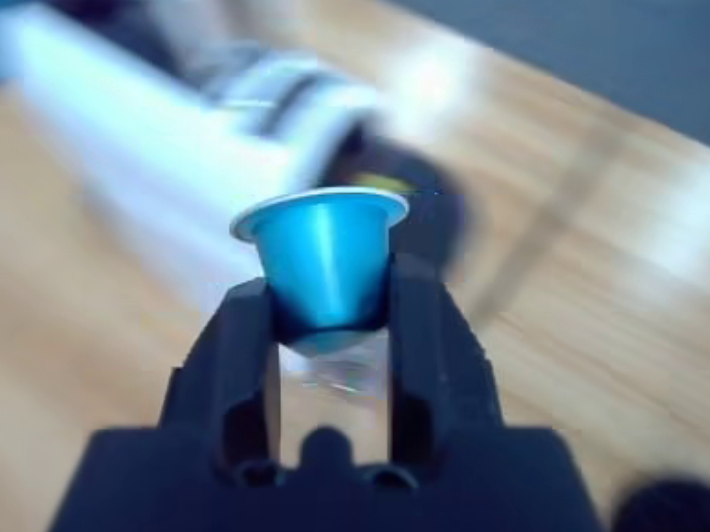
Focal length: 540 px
Are the camera and the blue capsule located at (321,255) less than 50mm apart?
Answer:
no
Figure out the depth difference between the surface at (575,39) and the closer surface at (367,285)
Roughly is fine.
Answer:
Depth difference is 1684mm.
hey which is further back, the surface at (4,177) or the surface at (158,378)
Answer:
Looks like the surface at (4,177).
What's the range from the camera to the surface at (551,219)? Roughly is fine.
Answer:
Approximately 492mm.
Between the surface at (327,120) and the surface at (37,375), how much farther out is the latter? Roughly is fine.
Answer:
by 155mm
How distant is the surface at (4,177) from the blue capsule located at (321,255)? Roughly is fine.
Answer:
Somewhere around 515mm.
If you measured straight from the surface at (575,39) to the surface at (37,375) with a ruler, what would you get? Roughly is fine.
Answer:
Around 1856mm, point to point.
